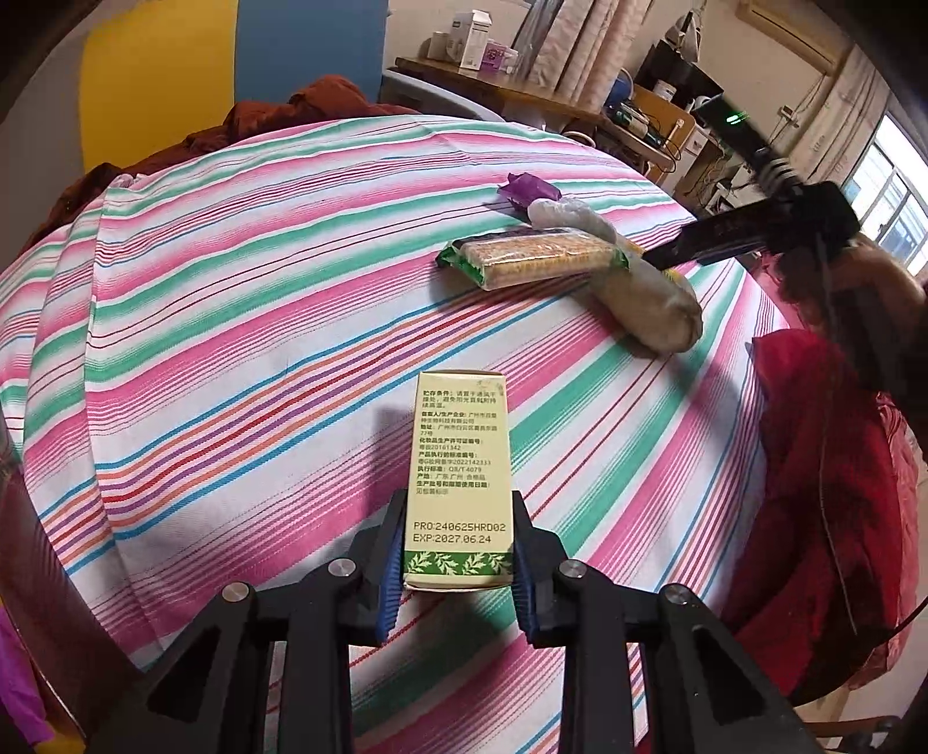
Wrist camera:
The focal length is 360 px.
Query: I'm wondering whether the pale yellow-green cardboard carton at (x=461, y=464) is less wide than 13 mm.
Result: nope
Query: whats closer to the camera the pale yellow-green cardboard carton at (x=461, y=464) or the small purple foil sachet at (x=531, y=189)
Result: the pale yellow-green cardboard carton
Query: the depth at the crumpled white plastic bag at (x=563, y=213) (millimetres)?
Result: ~221 mm
